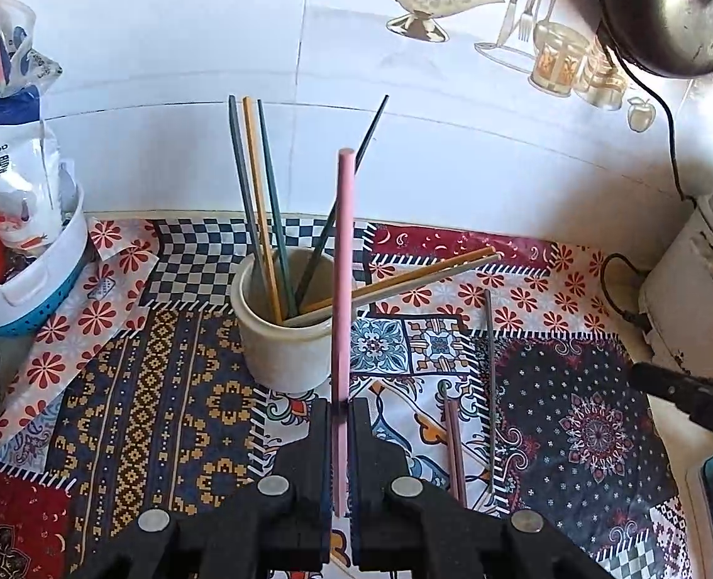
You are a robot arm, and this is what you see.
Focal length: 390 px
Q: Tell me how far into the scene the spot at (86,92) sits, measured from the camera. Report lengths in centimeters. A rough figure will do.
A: 27 centimeters
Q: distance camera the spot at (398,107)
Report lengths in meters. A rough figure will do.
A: 0.33 meters
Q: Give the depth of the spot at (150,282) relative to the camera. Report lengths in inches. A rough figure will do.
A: 15 inches
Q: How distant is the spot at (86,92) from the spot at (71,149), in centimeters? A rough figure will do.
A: 7 centimeters
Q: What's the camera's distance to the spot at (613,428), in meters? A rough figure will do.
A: 0.34 meters
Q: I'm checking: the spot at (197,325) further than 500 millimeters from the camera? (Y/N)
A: N
